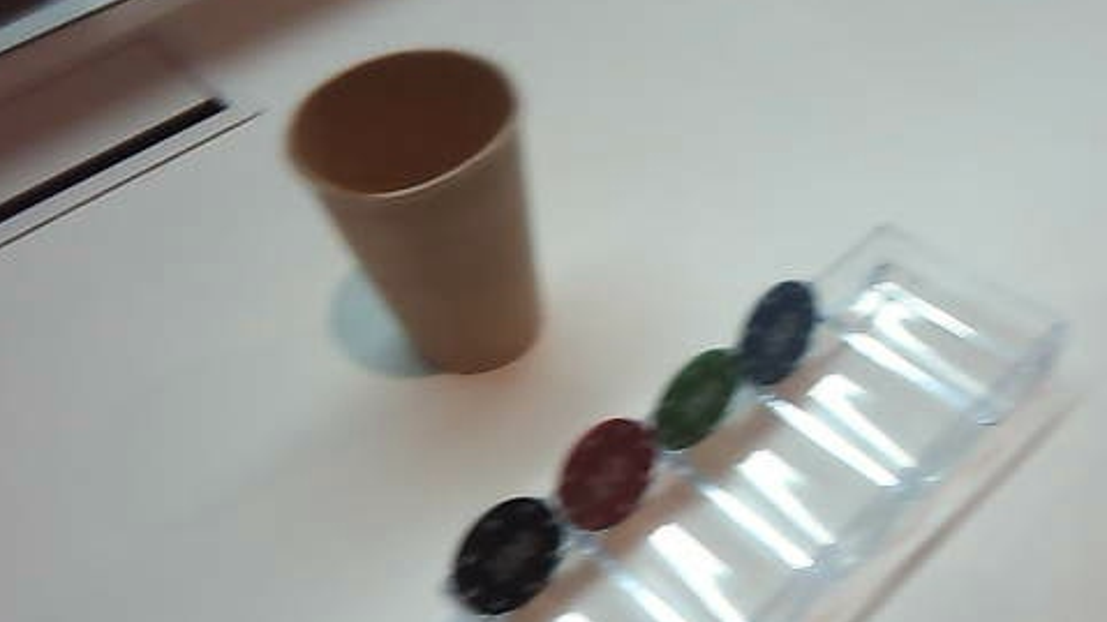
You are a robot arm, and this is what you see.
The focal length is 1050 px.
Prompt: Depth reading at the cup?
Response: 0.309 m.

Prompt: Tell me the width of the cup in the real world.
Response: 0.061 m.

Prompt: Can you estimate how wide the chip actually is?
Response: 0.037 m.

